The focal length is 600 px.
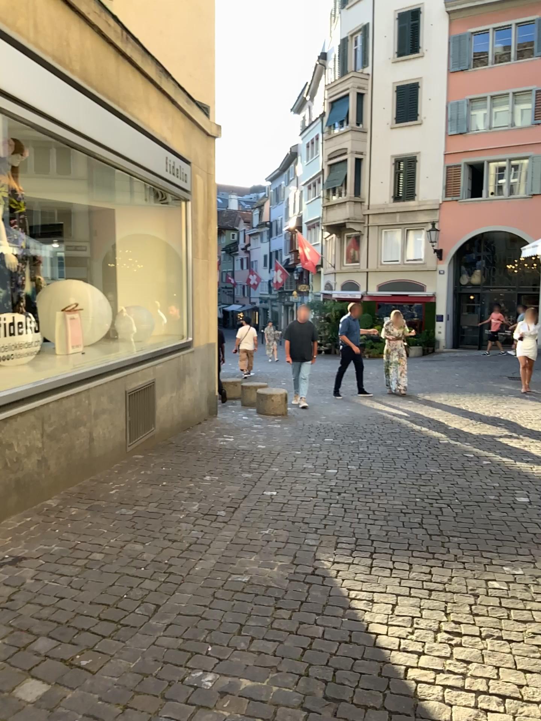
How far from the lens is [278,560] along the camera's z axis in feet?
11.2

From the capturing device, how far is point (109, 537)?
3615mm

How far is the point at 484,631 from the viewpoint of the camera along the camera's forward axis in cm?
266

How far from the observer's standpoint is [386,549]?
11.8ft

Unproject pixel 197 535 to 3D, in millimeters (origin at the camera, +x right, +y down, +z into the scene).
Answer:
(-450, 1140, 3758)

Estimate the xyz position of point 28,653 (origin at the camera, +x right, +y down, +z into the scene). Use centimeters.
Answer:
(-94, 117, 234)

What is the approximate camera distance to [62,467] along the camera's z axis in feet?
14.8

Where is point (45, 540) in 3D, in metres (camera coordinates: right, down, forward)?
(-1.30, 1.09, 3.49)

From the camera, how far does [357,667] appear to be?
2354 millimetres

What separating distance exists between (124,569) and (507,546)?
227cm

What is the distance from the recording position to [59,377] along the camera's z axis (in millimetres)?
4461

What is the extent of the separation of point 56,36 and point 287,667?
4343 millimetres

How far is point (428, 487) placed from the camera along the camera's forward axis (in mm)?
4859

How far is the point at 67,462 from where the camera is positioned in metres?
4.59

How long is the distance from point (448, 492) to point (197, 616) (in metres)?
2.62

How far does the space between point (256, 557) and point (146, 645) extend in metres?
1.06
